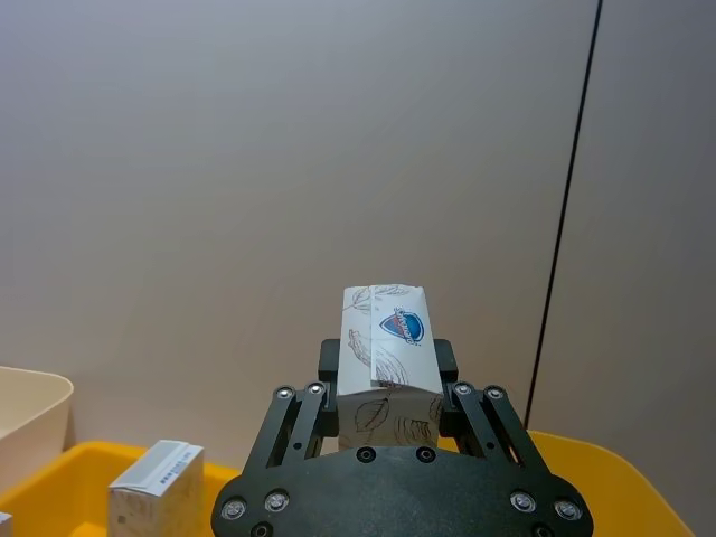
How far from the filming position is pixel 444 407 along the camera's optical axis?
0.15 metres

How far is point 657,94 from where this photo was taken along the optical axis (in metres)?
0.38

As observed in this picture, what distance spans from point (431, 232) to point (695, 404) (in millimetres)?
293

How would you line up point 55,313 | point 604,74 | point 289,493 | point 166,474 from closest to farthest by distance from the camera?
point 289,493 < point 166,474 < point 604,74 < point 55,313

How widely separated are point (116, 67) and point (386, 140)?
0.27 meters

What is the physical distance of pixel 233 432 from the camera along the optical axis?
0.45 m

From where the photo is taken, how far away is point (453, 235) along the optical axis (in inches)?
16.14

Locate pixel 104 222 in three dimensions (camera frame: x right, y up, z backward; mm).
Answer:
(-257, 46, -439)

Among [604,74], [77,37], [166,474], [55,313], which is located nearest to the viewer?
[166,474]

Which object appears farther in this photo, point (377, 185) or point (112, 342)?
point (112, 342)

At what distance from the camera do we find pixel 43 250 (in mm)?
448

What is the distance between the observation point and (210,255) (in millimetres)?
432

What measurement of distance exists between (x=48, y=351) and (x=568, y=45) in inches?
23.35

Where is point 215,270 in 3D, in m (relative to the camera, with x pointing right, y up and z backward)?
(-0.143, -0.002, -0.434)

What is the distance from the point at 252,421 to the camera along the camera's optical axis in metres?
0.45

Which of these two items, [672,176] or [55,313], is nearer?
[672,176]

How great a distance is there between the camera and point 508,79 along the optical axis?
390mm

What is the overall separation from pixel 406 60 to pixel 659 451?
17.16 inches

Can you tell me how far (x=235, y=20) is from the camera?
0.41m

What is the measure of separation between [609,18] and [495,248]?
0.22 m

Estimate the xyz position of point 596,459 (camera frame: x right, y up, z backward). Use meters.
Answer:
(0.203, -0.164, -0.373)

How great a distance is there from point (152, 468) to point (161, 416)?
0.19 meters

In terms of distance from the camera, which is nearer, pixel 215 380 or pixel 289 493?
pixel 289 493
